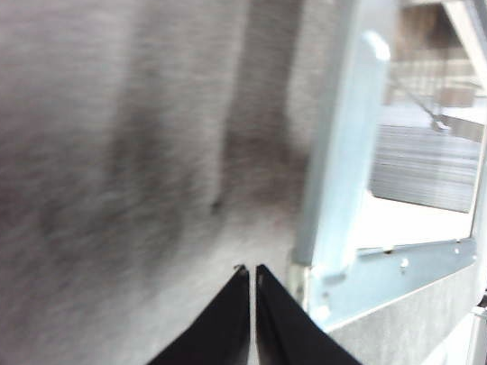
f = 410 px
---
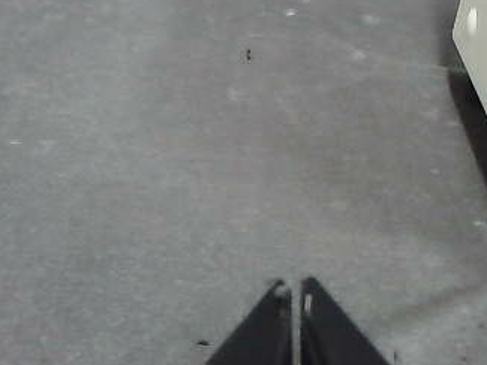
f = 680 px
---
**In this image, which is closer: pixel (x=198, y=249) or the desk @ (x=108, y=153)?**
Pixel (x=198, y=249)

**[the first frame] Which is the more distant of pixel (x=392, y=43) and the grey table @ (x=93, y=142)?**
Pixel (x=392, y=43)

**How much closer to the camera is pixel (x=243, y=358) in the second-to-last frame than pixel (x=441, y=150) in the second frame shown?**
11.0 in

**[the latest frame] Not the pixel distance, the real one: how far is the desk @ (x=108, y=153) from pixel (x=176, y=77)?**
Approx. 3.6 in

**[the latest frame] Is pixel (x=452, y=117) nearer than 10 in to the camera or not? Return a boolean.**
False

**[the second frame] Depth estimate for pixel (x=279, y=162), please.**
Approx. 14.3 in

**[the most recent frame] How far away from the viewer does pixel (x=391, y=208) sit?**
Approx. 13.2 in

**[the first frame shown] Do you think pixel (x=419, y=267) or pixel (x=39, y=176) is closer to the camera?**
Pixel (x=39, y=176)

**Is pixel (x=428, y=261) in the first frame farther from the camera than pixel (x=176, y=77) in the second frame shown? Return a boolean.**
False

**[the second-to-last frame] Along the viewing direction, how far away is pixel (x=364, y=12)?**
Approx. 4.4 in

